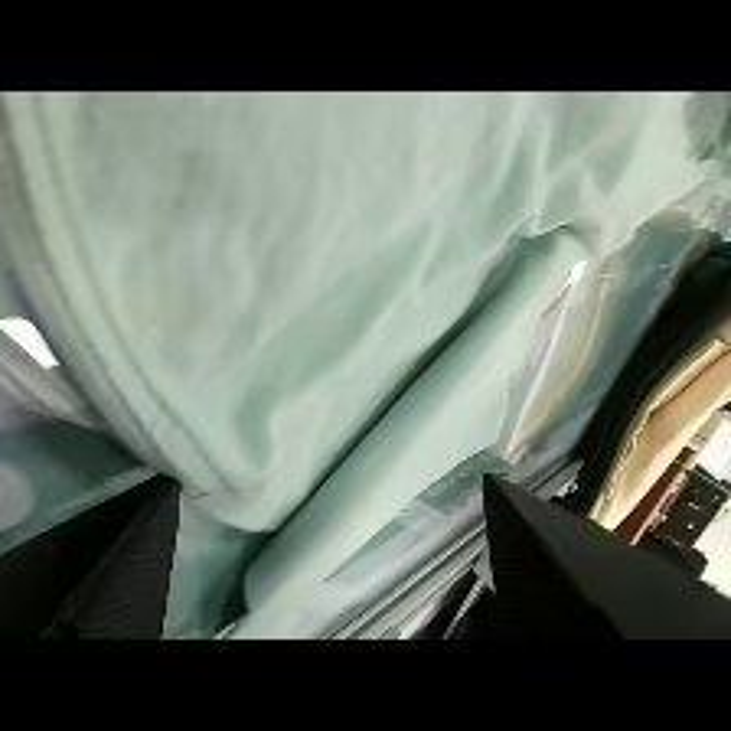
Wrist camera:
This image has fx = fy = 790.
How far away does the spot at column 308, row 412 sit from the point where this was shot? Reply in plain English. Approximately 22.6 cm.
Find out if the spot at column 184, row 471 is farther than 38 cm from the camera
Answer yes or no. no
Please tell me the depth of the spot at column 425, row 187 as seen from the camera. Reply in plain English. That's 20.6 cm.
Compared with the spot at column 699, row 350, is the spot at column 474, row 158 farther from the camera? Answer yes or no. no
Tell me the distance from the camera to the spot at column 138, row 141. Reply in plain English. Estimated at 12.6 cm.
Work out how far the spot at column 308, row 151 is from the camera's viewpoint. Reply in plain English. The camera is 16.1 cm from the spot at column 308, row 151.
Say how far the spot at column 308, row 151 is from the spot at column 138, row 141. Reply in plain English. approx 4.4 cm
